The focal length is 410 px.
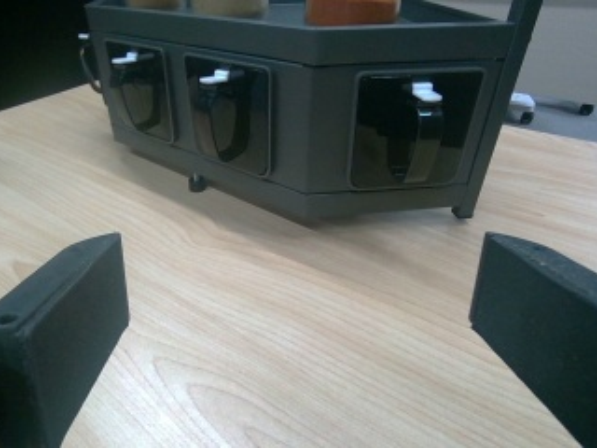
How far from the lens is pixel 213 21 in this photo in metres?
0.28

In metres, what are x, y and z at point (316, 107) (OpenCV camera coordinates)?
(0.011, -0.076, 0.265)

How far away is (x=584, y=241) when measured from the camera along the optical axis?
33.6 centimetres

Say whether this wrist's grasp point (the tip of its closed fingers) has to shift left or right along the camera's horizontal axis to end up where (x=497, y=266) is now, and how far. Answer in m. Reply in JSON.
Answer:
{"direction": "right", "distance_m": 0.044}

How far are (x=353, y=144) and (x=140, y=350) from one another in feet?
0.62

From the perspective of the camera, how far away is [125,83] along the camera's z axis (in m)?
0.33

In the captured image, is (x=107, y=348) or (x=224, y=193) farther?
(x=224, y=193)

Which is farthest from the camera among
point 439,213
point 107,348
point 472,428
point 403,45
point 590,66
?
point 590,66

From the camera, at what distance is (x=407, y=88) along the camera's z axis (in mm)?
263

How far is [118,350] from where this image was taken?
0.22 meters

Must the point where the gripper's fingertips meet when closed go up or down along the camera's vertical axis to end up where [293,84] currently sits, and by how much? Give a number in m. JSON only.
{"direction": "up", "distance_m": 0.097}

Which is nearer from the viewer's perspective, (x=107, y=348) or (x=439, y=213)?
(x=107, y=348)

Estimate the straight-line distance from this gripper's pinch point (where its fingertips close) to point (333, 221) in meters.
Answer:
0.22

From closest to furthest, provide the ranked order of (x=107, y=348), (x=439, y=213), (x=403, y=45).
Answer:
(x=107, y=348) < (x=403, y=45) < (x=439, y=213)

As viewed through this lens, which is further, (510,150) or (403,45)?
(510,150)

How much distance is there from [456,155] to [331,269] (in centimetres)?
12.3

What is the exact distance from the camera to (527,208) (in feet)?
1.26

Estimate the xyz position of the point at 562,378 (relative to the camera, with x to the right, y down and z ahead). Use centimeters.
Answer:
(4.8, 2.8, 7.7)

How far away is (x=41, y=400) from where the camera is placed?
61mm

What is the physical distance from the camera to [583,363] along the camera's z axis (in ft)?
0.24

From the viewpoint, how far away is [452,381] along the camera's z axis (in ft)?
0.70

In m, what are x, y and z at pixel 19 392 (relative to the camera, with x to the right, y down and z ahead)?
(-0.043, 0.026, 0.059)

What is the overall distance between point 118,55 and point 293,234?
0.23 m

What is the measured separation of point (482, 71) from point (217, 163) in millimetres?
204

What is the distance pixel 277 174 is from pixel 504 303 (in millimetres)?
229

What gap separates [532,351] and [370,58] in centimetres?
21.5

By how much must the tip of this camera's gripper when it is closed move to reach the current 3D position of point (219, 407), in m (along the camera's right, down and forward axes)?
(-0.037, 0.082, 0.079)
